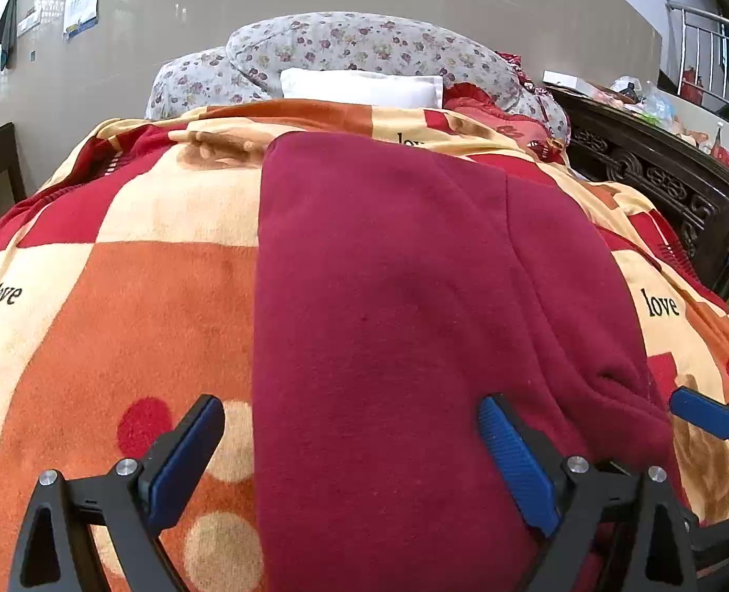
Input: Tell me the distance from the viewpoint to the point at (486, 198). Use cm. Format: JSON
Output: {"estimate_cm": 15.0}
Input: Find the maroon garment. Give the pixel, then the depth in cm. Format: JSON
Output: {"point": [406, 346], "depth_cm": 9.9}
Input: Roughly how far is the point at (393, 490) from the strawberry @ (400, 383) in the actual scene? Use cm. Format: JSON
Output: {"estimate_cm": null}
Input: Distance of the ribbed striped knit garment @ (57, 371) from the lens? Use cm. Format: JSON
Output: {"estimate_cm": null}
Input: What's the depth to the point at (567, 171)? Use cm. Format: JSON
Output: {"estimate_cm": 70.3}
